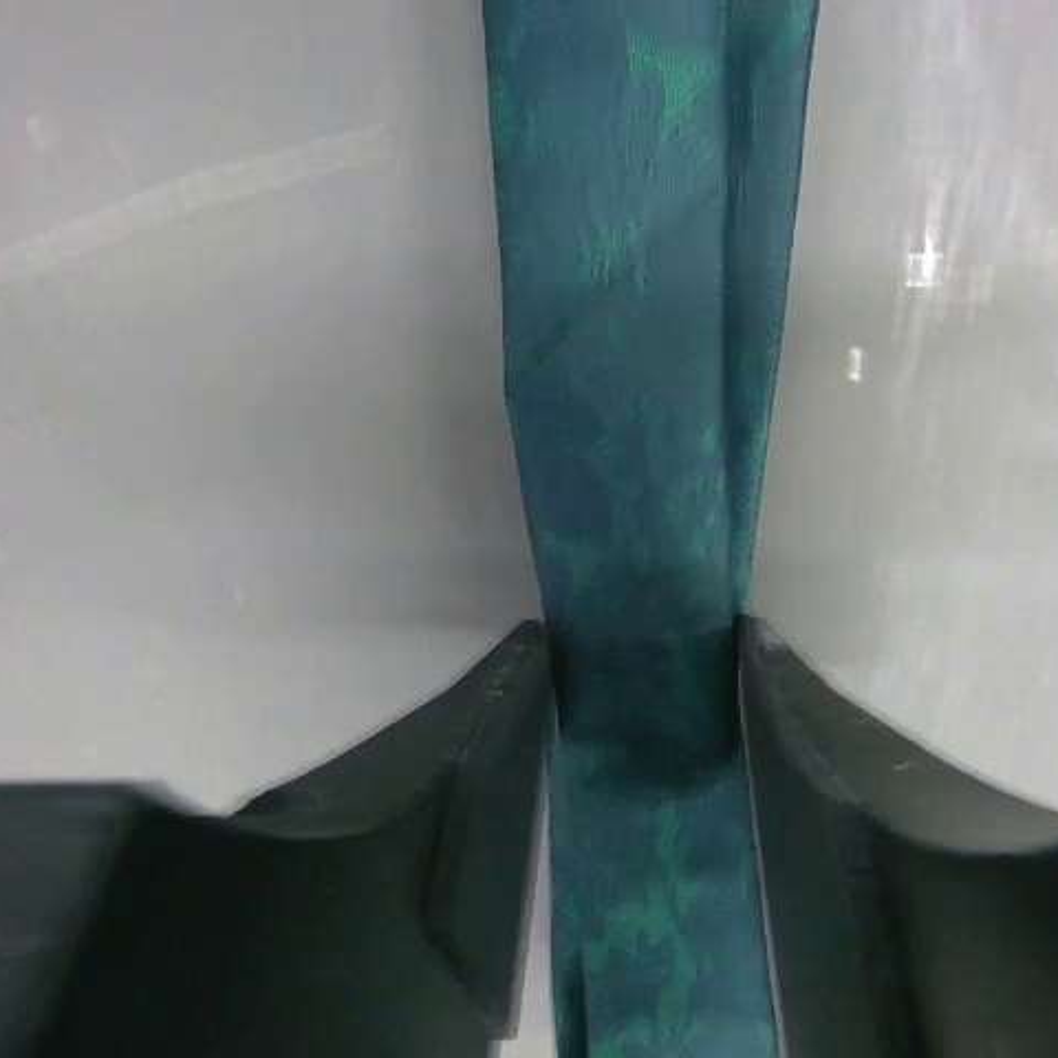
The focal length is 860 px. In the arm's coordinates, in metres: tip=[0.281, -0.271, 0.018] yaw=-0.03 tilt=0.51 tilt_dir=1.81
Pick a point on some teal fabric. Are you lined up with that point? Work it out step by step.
Teal fabric: at (649, 115)
Going straight down, the gripper lands at: (642, 641)
Gap right in the image ≈ 0.004 m
Gap up in the image ≈ 0.081 m
Image right, in the arm's axes = (cos(yaw), sin(yaw)) = (cos(-0.03), sin(-0.03)) = (1.000, -0.030)
Image up, in the arm's axes = (-sin(yaw), cos(yaw)) = (0.030, 1.000)
Move = gap right · image right + gap up · image up = 0.004 · (1.000, -0.030) + 0.081 · (0.030, 1.000) = (0.006, 0.081) m
New position = tip + move = (0.281, -0.271) + (0.006, 0.081) = (0.287, -0.190) m
Distance to move = √(0.006² + 0.081²) = 0.081 m
Lined up (within 0.02 m)? 0.081 ≥ 0.02, so no
